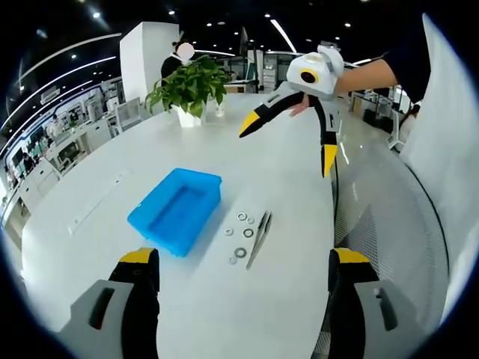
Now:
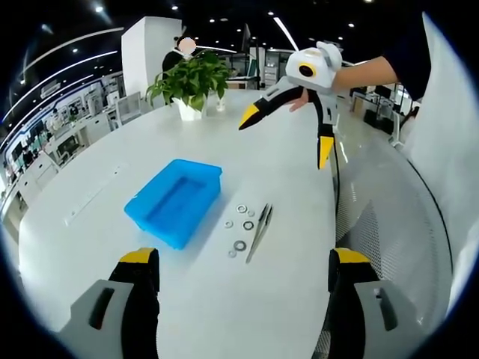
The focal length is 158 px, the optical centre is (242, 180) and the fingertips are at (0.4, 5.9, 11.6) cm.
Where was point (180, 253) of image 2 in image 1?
[183, 261]
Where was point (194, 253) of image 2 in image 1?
[197, 261]
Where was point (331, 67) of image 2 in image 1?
[334, 73]
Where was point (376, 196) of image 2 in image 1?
[376, 199]
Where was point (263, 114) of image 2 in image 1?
[263, 120]
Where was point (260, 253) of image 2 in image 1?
[260, 259]
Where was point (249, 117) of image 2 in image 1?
[250, 125]
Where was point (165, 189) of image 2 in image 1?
[166, 198]
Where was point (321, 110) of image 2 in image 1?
[323, 117]
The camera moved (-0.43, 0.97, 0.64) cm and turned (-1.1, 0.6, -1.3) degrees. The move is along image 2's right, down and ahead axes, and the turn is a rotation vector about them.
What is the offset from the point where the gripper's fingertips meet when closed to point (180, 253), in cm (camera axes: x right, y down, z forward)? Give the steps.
In image 1: (183, 261)
Lens distortion: too large to triangulate
Depth by eye ≈ 21.3 cm
Right of the camera ≈ -9.6 cm
Down from the camera ≈ 11.4 cm
Offset = (right, down, depth) - fingertips = (-9.6, 11.4, 21.3) - (0.4, 5.9, 11.6) = (-10.0, 5.5, 9.7) cm
Would closing now pinch that exact spot? no
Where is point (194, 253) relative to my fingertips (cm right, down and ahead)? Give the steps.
In image 1: (197, 261)
Lens distortion: too large to triangulate
Depth by eye ≈ 21.5 cm
Right of the camera ≈ -7.3 cm
Down from the camera ≈ 11.2 cm
Offset = (right, down, depth) - fingertips = (-7.3, 11.2, 21.5) - (0.4, 5.9, 11.6) = (-7.7, 5.3, 9.9) cm
Would closing now pinch that exact spot? no
